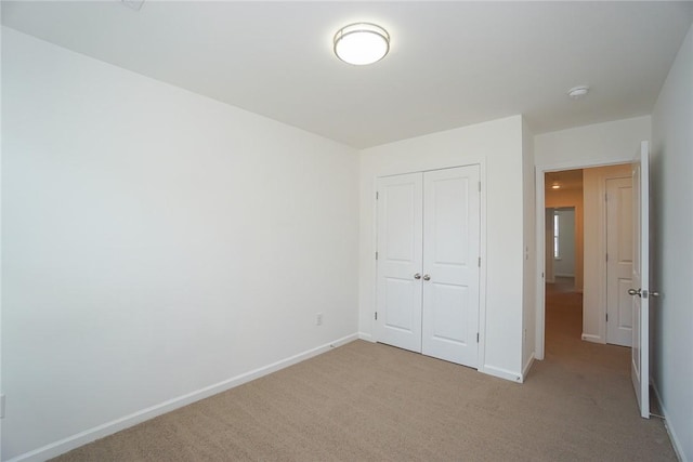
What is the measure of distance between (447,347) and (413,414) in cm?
119

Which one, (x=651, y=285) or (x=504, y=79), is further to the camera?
(x=651, y=285)

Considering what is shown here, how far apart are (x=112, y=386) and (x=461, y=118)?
3.55m

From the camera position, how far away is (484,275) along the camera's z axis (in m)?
3.10

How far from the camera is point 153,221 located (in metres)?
2.29

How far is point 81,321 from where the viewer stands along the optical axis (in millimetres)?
1976

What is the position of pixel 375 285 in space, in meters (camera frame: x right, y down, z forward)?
(0.37, 0.69, 3.99)

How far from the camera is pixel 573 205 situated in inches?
296

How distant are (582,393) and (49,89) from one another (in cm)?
443

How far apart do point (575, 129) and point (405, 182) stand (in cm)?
182

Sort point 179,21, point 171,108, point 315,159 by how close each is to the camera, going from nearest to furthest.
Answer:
point 179,21 → point 171,108 → point 315,159

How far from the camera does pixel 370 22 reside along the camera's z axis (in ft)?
5.43

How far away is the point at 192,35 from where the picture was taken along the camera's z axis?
179 centimetres

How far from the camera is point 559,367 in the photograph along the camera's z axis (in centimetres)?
317

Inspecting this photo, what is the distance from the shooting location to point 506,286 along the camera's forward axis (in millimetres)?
2979

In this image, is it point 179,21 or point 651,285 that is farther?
point 651,285

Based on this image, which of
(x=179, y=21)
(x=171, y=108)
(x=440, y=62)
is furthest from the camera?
(x=171, y=108)

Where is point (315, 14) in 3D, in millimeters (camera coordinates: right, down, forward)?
(-159, -1116, 1606)

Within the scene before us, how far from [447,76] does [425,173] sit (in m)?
1.43

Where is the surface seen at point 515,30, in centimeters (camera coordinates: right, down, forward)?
(92, -109, 170)

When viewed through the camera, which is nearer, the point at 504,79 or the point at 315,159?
the point at 504,79

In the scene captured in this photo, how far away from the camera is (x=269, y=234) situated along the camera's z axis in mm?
3049

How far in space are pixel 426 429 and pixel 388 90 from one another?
2.48 meters
